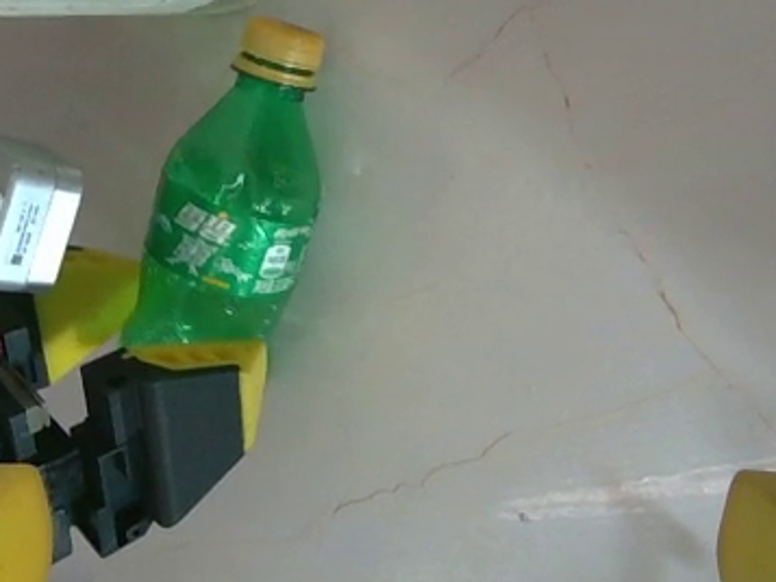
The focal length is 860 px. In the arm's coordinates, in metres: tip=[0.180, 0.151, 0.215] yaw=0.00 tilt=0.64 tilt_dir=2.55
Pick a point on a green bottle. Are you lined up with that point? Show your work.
Green bottle: at (238, 218)
Spot straight below the gripper: (729, 245)
Offset right in the image ≈ -0.155 m
Offset up in the image ≈ 0.003 m
Image right, in the arm's axes = (cos(yaw), sin(yaw)) = (cos(0.00), sin(0.00)) = (1.000, 0.000)
Image up, in the arm's axes = (-sin(yaw), cos(yaw)) = (0.000, 1.000)
Move = offset right × image right + offset up × image up = -0.155 × (1.000, 0.000) + 0.003 × (0.000, 1.000) = (-0.155, 0.003) m
Target = tip + move = (0.180, 0.151) + (-0.155, 0.003) = (0.025, 0.154) m
Length of the move = √((-0.155)² + 0.003²) = 0.155 m
Lined up (within 0.02 m)? 0.155 ≥ 0.02, so no
